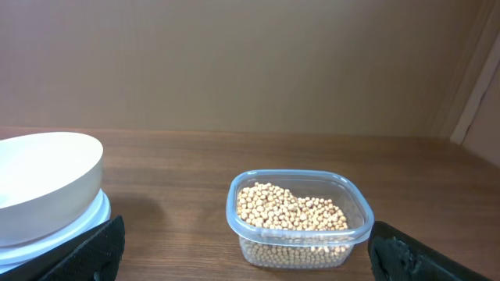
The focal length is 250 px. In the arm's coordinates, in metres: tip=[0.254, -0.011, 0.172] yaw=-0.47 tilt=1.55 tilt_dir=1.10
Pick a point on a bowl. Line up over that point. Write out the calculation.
Bowl: pixel (51, 161)
Spot straight below the gripper: below the image
Offset right in the image ≈ -0.275 m
Offset up in the image ≈ 0.236 m
Image right, in the arm's axes = (cos(yaw), sin(yaw)) = (cos(-0.47), sin(-0.47)) = (0.892, -0.453)
Image up, in the arm's axes = (-sin(yaw), cos(yaw)) = (0.453, 0.892)
Move = offset right · image right + offset up · image up = -0.275 · (0.892, -0.453) + 0.236 · (0.453, 0.892) = (-0.138, 0.335) m
Target = tip + move = (0.254, -0.011) + (-0.138, 0.335) = (0.116, 0.324) m
Distance to move = √((-0.138)² + 0.335²) = 0.362 m
Already lined up (within 0.02 m)? 0.362 ≥ 0.02, so no
